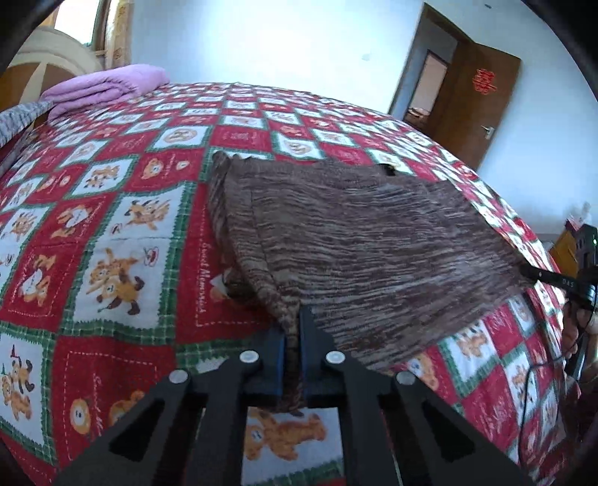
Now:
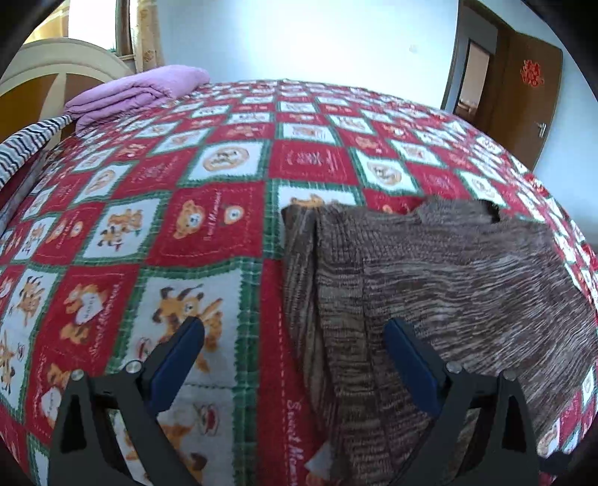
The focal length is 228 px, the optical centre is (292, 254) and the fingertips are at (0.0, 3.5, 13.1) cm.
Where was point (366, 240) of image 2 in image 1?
[260, 165]
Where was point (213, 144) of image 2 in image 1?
[171, 127]
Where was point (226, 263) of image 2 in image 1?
[175, 185]
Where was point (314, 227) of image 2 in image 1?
[229, 161]
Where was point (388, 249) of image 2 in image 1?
[274, 169]
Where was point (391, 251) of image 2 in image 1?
[276, 170]
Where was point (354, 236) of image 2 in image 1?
[253, 164]
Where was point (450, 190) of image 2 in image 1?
[354, 159]
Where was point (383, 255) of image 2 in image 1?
[270, 171]
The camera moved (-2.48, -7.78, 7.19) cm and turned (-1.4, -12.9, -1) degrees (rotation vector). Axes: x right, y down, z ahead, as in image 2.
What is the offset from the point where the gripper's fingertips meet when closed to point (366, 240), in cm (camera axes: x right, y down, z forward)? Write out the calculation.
Match in image 1: (260, 165)
Lens distortion: too large to triangulate
Depth by eye ≈ 14.4 cm
Right of the camera ≈ 4.9 cm
Down from the camera ≈ -0.9 cm
Offset = (right, down, depth) - fingertips = (4.9, -0.9, 14.4) - (0.0, 3.5, 13.1) = (4.9, -4.4, 1.3) cm
Between the fingers? no
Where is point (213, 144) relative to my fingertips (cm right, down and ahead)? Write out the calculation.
Match in image 1: (171, 127)
Lens distortion: too large to triangulate
Depth by eye ≈ 24.6 cm
Right of the camera ≈ -9.7 cm
Down from the camera ≈ -13.5 cm
Offset = (right, down, depth) - fingertips = (-9.7, -13.5, 24.6) - (0.0, 3.5, 13.1) = (-9.7, -17.0, 11.5) cm
Between the fingers? no
